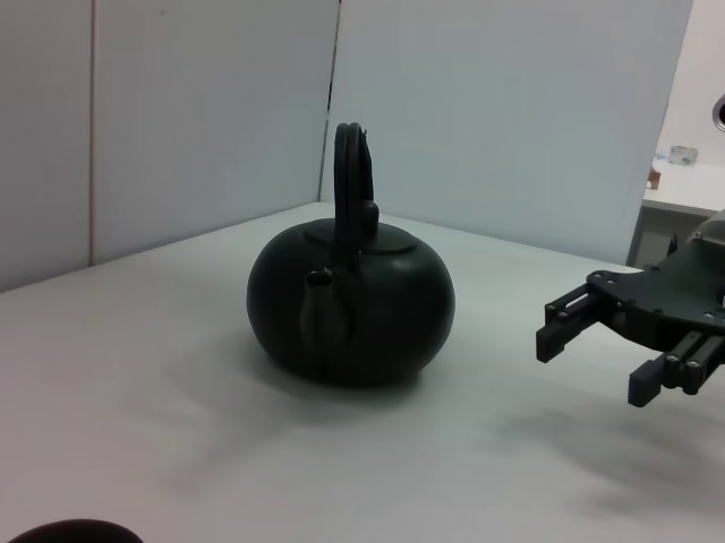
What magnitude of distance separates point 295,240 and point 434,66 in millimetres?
491

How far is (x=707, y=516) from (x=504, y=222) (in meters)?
0.542

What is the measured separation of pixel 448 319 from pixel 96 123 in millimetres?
325

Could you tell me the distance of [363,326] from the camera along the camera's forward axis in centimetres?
38.7

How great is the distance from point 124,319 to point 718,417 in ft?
1.314

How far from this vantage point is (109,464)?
324mm

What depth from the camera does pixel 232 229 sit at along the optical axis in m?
0.745

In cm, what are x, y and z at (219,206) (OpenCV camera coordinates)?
(-14.3, -7.2, 72.7)

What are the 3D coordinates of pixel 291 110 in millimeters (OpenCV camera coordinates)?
(-74, -193, 811)

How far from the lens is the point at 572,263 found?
779 mm

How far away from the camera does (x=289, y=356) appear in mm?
411

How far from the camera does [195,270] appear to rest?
60.1 centimetres

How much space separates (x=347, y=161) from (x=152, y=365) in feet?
0.565

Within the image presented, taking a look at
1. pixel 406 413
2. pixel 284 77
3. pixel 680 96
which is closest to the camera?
pixel 406 413

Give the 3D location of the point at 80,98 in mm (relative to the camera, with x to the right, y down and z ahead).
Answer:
(-208, -134, 531)

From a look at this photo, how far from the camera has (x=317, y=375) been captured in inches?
16.37

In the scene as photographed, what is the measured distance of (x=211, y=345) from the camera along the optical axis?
0.460 m

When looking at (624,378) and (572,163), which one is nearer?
(624,378)

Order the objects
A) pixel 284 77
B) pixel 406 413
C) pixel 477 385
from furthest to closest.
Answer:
pixel 284 77
pixel 477 385
pixel 406 413

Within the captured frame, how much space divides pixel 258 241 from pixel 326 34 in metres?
0.297

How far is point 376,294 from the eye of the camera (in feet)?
1.279

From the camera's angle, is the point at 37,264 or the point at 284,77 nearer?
the point at 37,264

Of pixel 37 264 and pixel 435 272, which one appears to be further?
pixel 37 264
